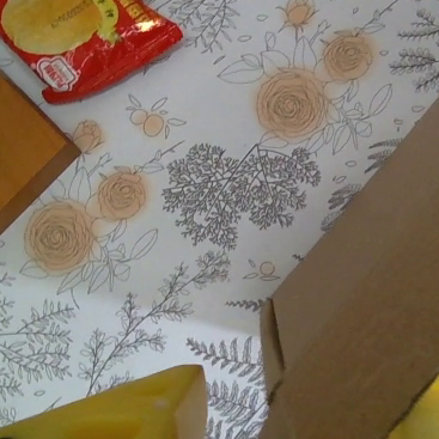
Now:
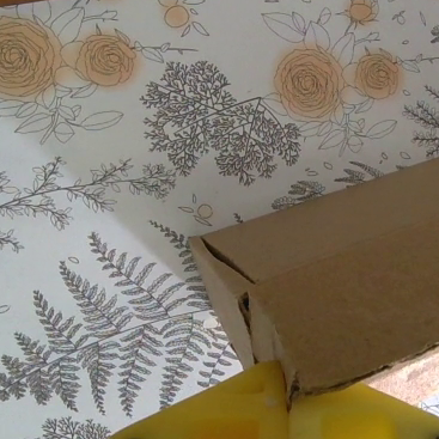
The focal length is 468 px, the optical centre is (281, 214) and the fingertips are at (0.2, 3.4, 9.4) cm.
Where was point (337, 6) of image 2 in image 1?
[276, 24]
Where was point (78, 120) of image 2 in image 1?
[127, 255]
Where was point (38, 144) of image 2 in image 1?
[109, 292]
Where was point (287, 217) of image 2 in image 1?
[335, 233]
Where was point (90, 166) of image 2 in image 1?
[156, 287]
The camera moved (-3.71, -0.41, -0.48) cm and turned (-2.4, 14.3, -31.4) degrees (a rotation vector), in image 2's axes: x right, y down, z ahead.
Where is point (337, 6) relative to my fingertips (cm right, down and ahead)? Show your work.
In image 1: (276, 24)
Lens distortion: small
Without the rotation = (276, 24) rotated by (2.4, -14.3, 31.4) degrees = (271, -5)
Disparity in x = 271 - 337 = -66 px
Pixels from centre = 271 - 281 = -10 px
Depth = (focal length · move right - pixels from centre · move ahead) / disparity = (468 · (-3.71) - (-10) · (-0.48)) / (-66) = (-1736.28 - 4.8) / (-66) = -1741.08 / (-66) = 26.4 cm
Right of the camera = (x - centre x) · depth / focal length = (337 - 281) · 26.4 / 468 = 3.2 cm
Down from the camera = (y - centre y) · depth / focal length = (6 - 214) · 26.4 / 468 = -11.7 cm
Offset = (right, down, depth) - fingertips = (3.2, -11.7, 26.4) - (0.2, 3.4, 9.4) = (3.0, -15.1, 17.0) cm
Is that point where the fingertips would close? no
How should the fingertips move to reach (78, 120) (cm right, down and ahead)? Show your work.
In image 1: (127, 255)
Lens distortion: small
Without the rotation = (127, 255) rotated by (2.4, -14.3, 31.4) degrees = (-5, 109)
Disparity in x = -5 - 78 = -83 px
Pixels from centre = -5 - 281 = -286 px
Depth = (focal length · move right - pixels from centre · move ahead) / disparity = (468 · (-3.71) - (-286) · (-0.48)) / (-83) = (-1736.28 - 137.28) / (-83) = -1873.56 / (-83) = 22.6 cm
Right of the camera = (x - centre x) · depth / focal length = (78 - 281) · 22.6 / 468 = -9.8 cm
Down from the camera = (y - centre y) · depth / focal length = (120 - 214) · 22.6 / 468 = -4.5 cm
Offset = (right, down, depth) - fingertips = (-9.8, -4.5, 22.6) - (0.2, 3.4, 9.4) = (-10.0, -7.9, 13.2) cm
Is that point where the fingertips would close? no
